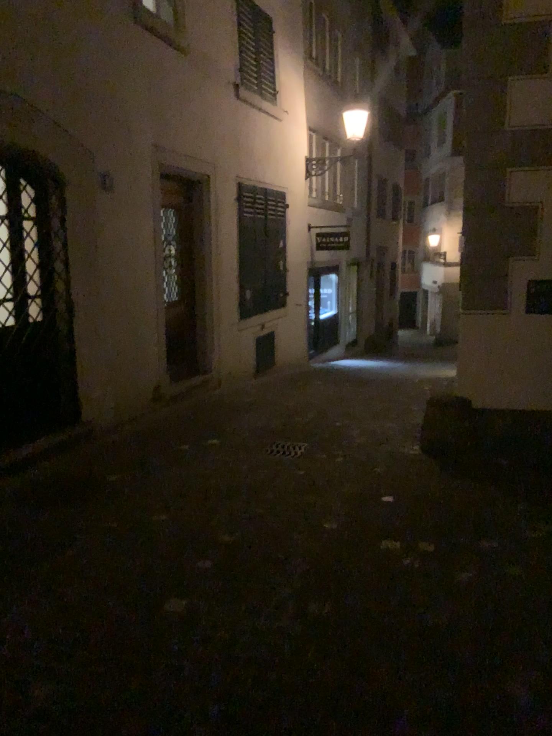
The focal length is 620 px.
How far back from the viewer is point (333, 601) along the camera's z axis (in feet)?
9.47

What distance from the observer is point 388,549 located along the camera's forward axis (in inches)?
134

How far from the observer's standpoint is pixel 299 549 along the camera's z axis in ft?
11.3

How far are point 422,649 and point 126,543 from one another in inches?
70.7

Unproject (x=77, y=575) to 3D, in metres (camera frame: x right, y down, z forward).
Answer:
(-1.02, 1.11, 3.18)

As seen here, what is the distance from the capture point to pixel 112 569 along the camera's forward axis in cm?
324

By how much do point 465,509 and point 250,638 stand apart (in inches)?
74.2

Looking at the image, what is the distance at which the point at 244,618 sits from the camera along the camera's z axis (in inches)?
109

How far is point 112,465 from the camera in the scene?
492cm

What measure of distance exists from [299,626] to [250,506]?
147cm

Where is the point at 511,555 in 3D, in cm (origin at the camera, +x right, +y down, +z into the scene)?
(126, 104, 328)

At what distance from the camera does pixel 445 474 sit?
459 cm

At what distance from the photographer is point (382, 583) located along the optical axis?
3.03m

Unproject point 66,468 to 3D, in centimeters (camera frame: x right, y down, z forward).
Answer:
(-163, 85, 482)

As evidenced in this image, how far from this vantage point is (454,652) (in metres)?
2.45
